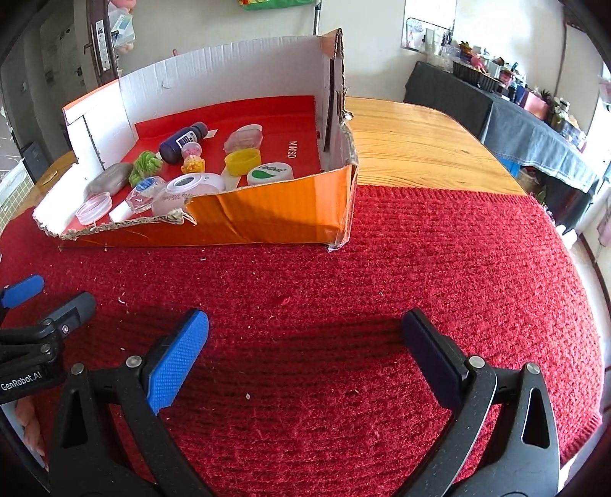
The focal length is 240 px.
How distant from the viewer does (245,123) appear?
255 mm

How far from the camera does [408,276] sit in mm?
125

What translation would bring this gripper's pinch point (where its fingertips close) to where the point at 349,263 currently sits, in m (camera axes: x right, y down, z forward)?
(0.025, -0.025, 0.003)

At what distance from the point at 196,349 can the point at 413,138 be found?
12.06 inches

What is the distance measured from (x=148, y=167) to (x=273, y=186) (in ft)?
0.534

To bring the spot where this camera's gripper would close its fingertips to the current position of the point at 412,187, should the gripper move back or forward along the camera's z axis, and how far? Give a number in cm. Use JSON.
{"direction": "forward", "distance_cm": 5.0}

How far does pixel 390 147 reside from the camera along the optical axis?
0.232 meters

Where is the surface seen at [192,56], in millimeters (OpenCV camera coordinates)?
(-134, -226, 194)

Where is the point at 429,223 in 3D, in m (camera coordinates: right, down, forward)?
(0.091, -0.014, 0.152)

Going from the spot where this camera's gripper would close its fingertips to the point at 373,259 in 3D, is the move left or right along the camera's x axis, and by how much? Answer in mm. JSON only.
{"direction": "right", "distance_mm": 40}

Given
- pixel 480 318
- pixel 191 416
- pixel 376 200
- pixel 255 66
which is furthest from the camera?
pixel 255 66

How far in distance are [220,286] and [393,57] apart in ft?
4.450

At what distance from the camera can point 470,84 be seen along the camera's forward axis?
0.566 meters

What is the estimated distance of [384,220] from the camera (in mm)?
153

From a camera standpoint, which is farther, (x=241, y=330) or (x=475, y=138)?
(x=475, y=138)

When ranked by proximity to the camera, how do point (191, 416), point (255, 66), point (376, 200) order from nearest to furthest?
point (191, 416)
point (376, 200)
point (255, 66)

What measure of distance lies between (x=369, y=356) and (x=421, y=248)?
77mm

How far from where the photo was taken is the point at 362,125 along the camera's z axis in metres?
0.269

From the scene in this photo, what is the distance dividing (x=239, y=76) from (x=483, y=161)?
33.2cm

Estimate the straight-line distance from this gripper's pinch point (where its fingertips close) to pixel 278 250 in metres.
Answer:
0.037

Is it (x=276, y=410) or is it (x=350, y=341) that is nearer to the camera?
(x=276, y=410)

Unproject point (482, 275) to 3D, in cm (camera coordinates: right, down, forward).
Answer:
(11.8, 2.1, 12.2)

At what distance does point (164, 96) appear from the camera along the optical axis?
22.5cm

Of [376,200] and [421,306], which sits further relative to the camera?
[376,200]

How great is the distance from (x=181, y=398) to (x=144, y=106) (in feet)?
1.108

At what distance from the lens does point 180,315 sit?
11.1 centimetres

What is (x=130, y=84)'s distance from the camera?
0.195 m
